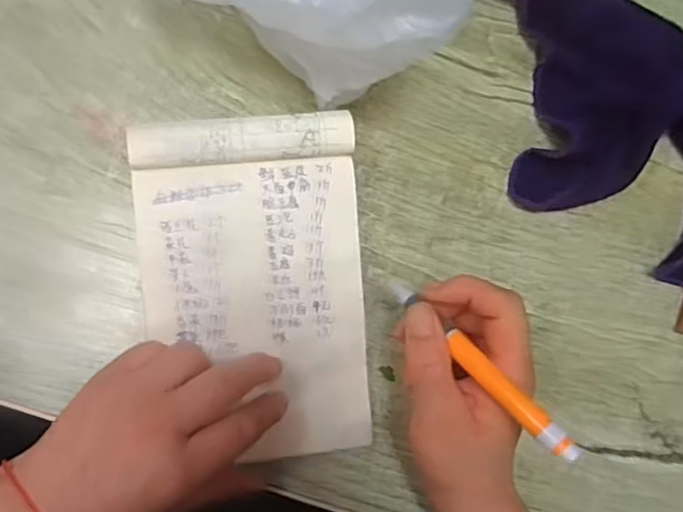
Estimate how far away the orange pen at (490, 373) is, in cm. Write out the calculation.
Edge pixels: (393, 286), (574, 460)
True size parallel to the image plane ≈ 12.7 cm
Size in the image = √((574 - 393)² + (460 - 286)²) = 251 px
Focal length ≈ 600 px
Distance from the camera = focal length × true size / size in the image = 600 × 12.7 / 251 = 30.4 cm
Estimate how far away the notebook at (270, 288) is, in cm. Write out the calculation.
Edge pixels: (239, 117), (264, 461)
True size parallel to the image plane ≈ 20.0 cm
Size in the image = √((264 - 239)² + (461 - 117)²) = 345 px
Distance from the camera = focal length × true size / size in the image = 600 × 20.0 / 345 = 34.8 cm
